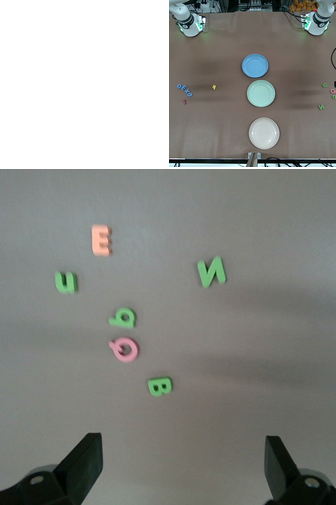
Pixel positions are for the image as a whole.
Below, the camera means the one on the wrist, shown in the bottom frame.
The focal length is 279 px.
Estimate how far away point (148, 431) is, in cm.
41.2
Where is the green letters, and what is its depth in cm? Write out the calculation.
Location: (124, 317)
Opposite edges: (121, 327), (124, 307)
Span in the image = sqrt((124 - 121)^2 + (327 - 307)^2) = 20 px
Real span: about 2.6 cm
Distance = focal length * real span / span in the image = 279 * 2.6 / 20 = 36.3 cm
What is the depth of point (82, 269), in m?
0.350
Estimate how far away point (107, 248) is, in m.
0.337
